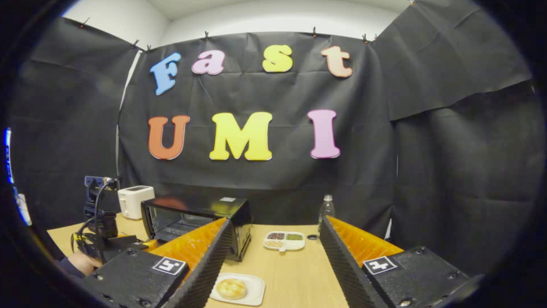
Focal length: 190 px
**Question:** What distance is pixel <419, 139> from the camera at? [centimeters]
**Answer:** roughly 66.0 centimeters

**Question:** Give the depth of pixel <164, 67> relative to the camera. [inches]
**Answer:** roughly 39.6 inches

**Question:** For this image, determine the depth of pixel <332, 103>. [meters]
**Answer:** roughly 0.951 meters

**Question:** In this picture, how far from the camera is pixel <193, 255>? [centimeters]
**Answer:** roughly 8.7 centimeters

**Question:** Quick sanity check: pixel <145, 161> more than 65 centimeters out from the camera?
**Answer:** yes

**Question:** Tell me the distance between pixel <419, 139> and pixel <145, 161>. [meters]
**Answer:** roughly 1.611 meters

